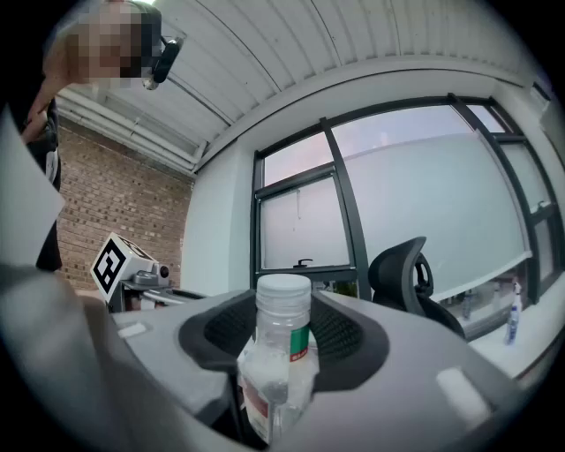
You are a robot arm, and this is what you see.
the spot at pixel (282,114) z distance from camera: 121.0 cm
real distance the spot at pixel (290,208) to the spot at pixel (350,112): 129.0 cm
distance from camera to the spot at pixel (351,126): 110.5 cm
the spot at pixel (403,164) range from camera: 79.7 cm
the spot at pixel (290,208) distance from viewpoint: 122.0 cm
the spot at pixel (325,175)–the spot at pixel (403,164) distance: 66.2 cm
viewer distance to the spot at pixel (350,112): 112.0 cm
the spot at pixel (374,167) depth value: 91.5 cm
